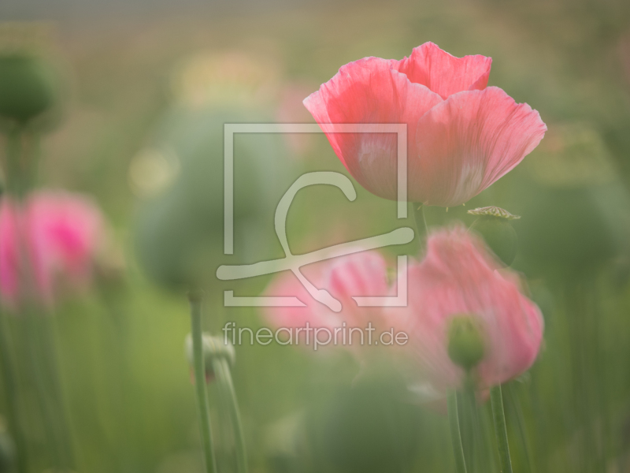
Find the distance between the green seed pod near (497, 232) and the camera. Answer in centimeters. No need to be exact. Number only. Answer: 35
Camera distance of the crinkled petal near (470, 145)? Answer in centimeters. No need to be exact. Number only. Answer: 35
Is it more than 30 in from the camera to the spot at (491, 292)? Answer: No
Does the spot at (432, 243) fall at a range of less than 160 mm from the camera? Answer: No
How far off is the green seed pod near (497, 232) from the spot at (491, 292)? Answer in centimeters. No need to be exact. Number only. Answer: 3
